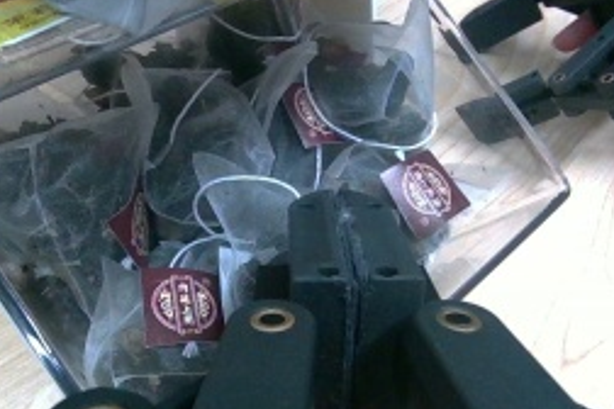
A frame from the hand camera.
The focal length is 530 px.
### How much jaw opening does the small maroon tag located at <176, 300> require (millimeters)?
~13 millimeters

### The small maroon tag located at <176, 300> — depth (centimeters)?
~9.7 centimeters

